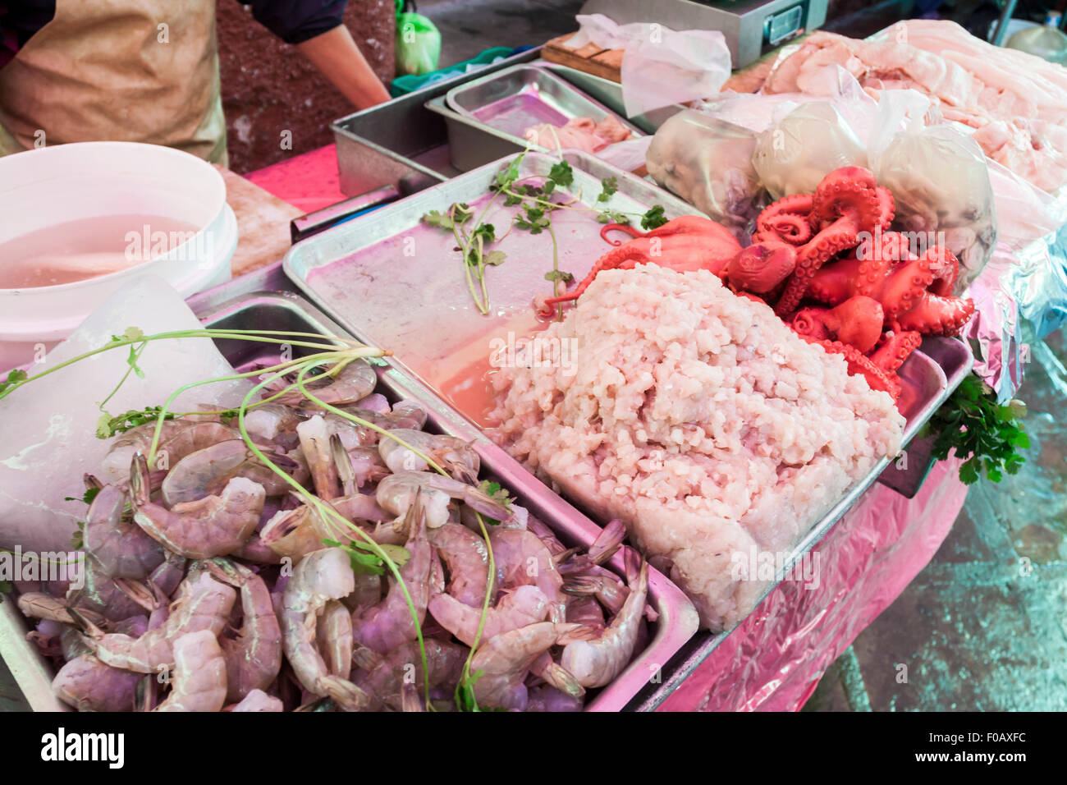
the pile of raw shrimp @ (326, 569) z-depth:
54.8 cm.
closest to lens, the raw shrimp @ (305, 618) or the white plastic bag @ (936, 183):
The raw shrimp.
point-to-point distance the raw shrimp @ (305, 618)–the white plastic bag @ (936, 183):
76.3 cm.
